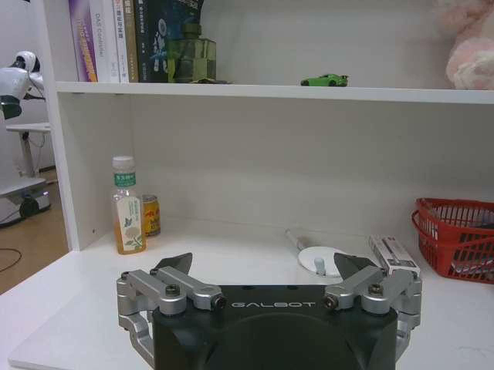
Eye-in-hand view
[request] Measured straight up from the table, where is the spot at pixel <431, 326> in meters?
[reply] Roughly 0.000 m
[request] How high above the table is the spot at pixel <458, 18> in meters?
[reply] Roughly 0.469 m
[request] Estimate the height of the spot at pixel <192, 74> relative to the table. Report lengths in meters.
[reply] Roughly 0.370 m
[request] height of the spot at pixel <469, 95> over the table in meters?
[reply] Roughly 0.339 m
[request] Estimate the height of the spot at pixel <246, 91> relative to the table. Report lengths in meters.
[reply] Roughly 0.335 m
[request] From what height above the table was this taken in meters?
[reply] Roughly 0.317 m
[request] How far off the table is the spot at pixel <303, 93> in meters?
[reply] Roughly 0.334 m
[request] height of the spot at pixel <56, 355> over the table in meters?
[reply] Roughly 0.000 m
